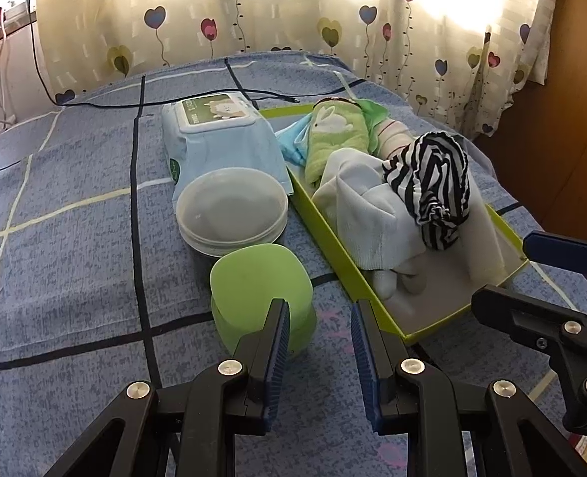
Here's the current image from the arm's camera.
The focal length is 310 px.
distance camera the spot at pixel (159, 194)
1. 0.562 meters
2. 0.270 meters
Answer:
2
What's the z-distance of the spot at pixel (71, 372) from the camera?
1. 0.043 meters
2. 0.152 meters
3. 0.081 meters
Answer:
2
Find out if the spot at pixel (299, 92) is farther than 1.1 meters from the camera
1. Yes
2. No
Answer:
2
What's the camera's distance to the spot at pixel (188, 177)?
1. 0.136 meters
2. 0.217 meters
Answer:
2
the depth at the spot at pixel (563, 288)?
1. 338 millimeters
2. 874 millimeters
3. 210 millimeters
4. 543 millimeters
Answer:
3
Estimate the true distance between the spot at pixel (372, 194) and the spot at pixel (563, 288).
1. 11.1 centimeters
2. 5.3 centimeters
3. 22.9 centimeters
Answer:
3
